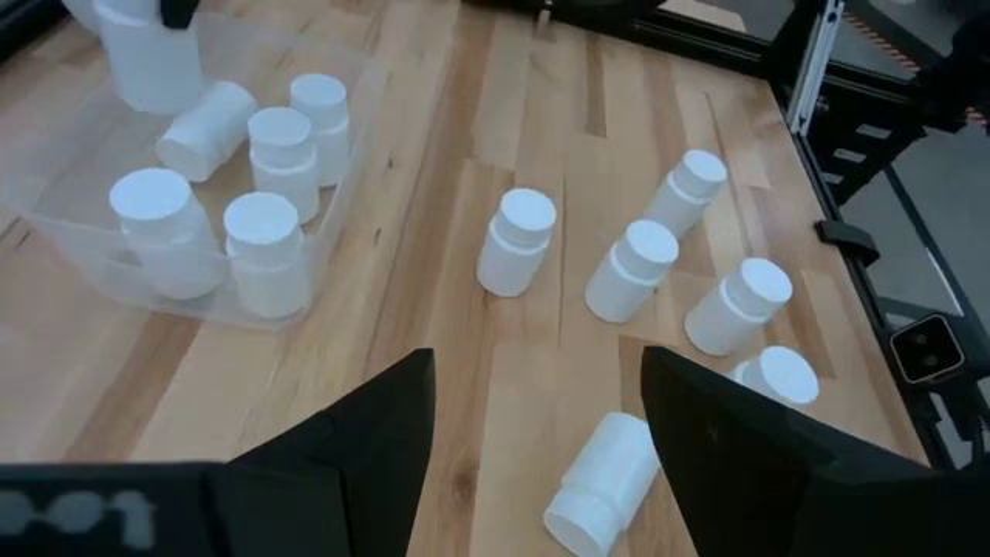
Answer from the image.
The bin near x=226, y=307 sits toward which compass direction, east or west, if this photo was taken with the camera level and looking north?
west
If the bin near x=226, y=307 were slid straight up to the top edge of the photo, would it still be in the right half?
no
